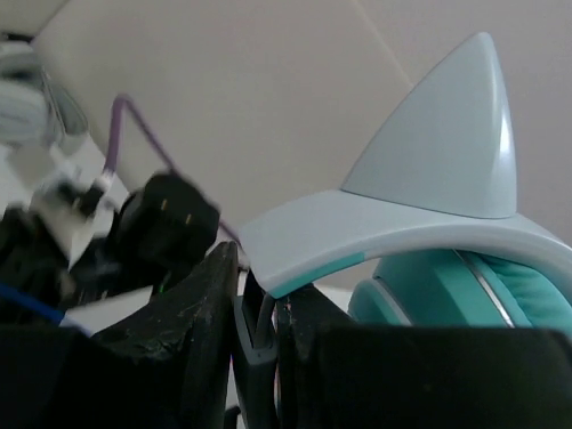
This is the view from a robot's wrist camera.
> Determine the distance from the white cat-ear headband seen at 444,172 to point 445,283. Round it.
3 cm.
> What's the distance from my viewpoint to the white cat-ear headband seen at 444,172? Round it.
11 cm.
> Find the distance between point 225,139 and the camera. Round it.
81 cm.
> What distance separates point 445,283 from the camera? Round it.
12 cm.
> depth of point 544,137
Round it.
67 cm.
